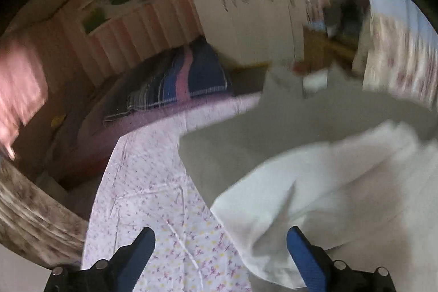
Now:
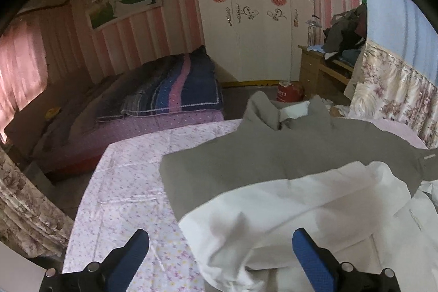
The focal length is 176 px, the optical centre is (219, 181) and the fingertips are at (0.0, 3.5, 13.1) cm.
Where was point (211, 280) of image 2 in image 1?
[258, 271]
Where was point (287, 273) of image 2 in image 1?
[342, 254]
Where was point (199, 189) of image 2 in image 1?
[229, 166]
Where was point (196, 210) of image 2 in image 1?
[230, 189]
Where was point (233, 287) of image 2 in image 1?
[286, 275]
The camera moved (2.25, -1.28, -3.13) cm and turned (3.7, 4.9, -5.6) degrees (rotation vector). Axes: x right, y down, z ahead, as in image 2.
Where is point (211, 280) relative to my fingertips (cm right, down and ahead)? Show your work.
In image 1: (258, 271)
Lens distortion: too large to triangulate
Depth by eye ≈ 16.2 cm
Right of the camera ≈ -0.8 cm
Down from the camera ≈ 10.2 cm
Offset = (right, down, depth) − fingertips = (-0.8, 10.2, 16.2) − (0.0, 3.5, 13.1) = (-0.8, 6.7, 3.1) cm
Is that point where the fingertips would close? no
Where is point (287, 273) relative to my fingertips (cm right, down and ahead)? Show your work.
In image 1: (342, 254)
Lens distortion: too large to triangulate
Depth by eye ≈ 15.5 cm
Right of the camera ≈ 7.1 cm
Down from the camera ≈ 9.6 cm
Offset = (right, down, depth) − fingertips = (7.1, 9.6, 15.5) − (0.0, 3.5, 13.1) = (7.1, 6.1, 2.4) cm
Is that point where the fingertips would close? no
